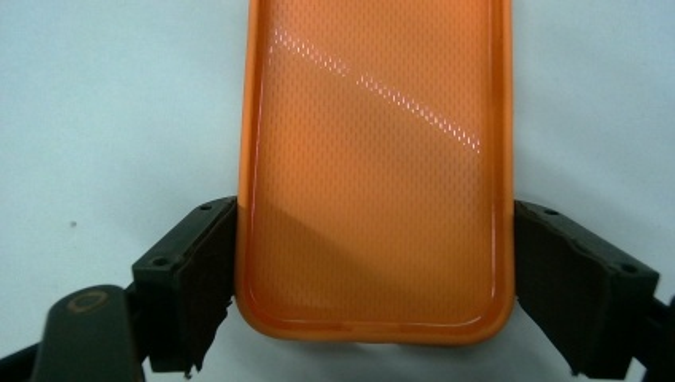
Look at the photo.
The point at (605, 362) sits 6 cm from the camera.
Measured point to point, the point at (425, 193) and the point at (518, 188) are 3 cm apart.
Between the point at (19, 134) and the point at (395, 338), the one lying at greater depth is the point at (19, 134).
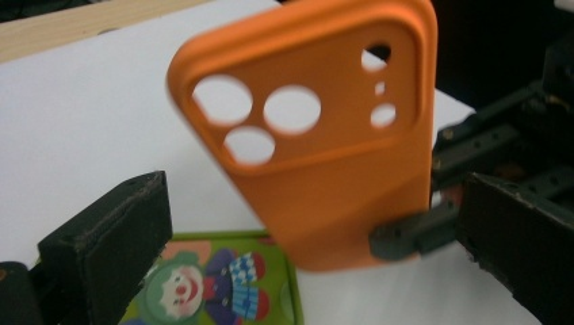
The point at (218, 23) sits 40 cm from the camera.
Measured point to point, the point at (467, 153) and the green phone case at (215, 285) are 16 cm apart.
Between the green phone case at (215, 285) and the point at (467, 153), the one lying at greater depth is the green phone case at (215, 285).
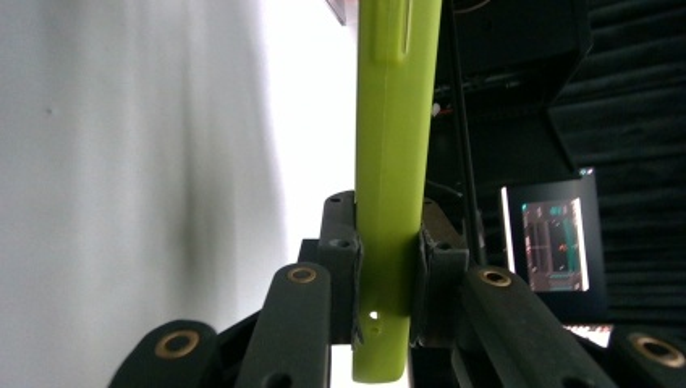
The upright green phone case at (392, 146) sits 8 cm from the camera.
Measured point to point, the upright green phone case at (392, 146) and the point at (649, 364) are 6 cm apart.
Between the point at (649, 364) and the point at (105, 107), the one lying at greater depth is the point at (105, 107).
